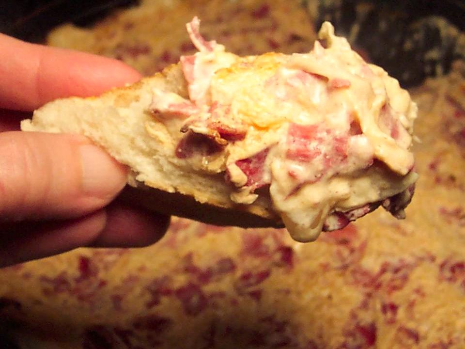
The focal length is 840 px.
Tip to tip, the slice of bread near (256, 136) measures about 4 inches.
